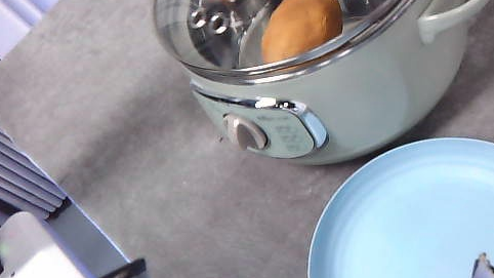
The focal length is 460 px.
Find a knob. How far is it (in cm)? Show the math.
Location: (246, 134)
Edge pixels: (225, 125), (266, 144)
Apparent span = √((266 − 225)² + (144 − 125)²) = 45 px
Real span ≈ 3.7 cm
Distance = focal length × real span ÷ apparent span = 460 × 3.7 ÷ 45 = 37.8 cm
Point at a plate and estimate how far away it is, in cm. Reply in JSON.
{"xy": [403, 230], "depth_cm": 37.3}
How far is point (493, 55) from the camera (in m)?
0.424
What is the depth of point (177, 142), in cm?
51.4
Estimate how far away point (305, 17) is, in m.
0.375
